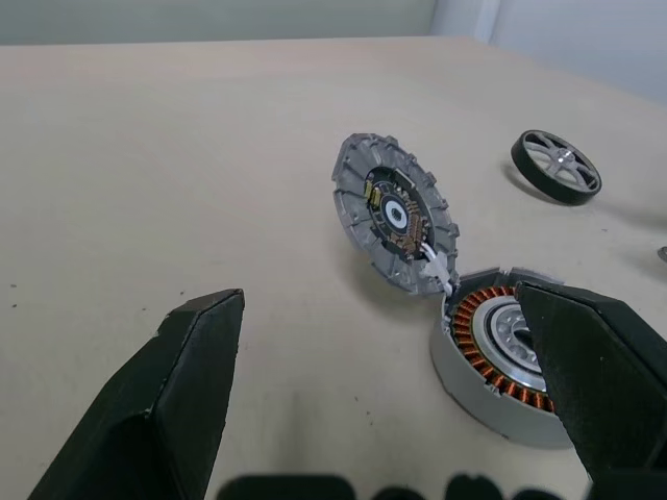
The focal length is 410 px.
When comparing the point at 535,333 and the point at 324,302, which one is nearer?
the point at 535,333

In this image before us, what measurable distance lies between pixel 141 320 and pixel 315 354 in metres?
0.085

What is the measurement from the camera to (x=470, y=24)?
94.8cm

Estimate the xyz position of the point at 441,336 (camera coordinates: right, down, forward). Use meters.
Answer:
(0.048, 0.038, 0.184)

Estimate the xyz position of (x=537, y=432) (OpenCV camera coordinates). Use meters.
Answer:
(0.081, 0.072, 0.163)

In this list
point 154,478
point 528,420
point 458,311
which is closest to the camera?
point 154,478

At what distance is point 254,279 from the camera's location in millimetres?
223

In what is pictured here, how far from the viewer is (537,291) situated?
0.311ft

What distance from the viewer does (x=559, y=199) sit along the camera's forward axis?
33.2cm

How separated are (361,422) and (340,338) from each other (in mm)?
43

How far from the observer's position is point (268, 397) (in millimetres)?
173

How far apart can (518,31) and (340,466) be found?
1.011 metres

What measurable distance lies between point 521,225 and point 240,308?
0.257 meters

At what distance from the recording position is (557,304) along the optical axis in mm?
85

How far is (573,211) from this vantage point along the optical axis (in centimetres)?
32.2

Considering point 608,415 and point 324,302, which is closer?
point 608,415

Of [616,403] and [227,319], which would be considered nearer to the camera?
[616,403]

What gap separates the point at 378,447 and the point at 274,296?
0.091 m

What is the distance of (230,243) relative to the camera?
24.4cm

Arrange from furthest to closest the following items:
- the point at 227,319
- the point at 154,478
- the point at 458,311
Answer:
the point at 458,311
the point at 227,319
the point at 154,478

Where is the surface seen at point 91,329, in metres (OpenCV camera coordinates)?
(-0.113, 0.036, 0.188)

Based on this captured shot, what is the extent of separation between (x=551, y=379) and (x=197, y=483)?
7.3cm

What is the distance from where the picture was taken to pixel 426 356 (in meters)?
0.200
